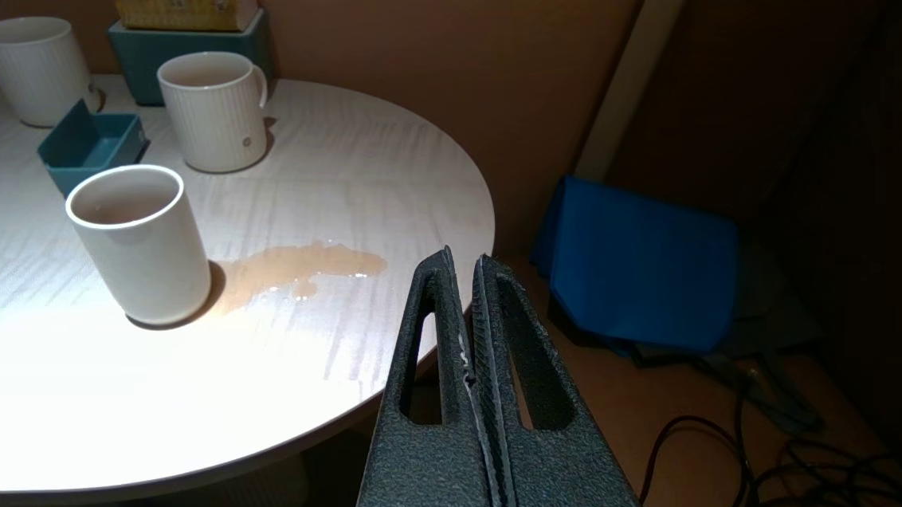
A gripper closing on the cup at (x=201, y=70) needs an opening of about 10 centimeters.
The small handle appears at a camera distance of 56 centimeters.
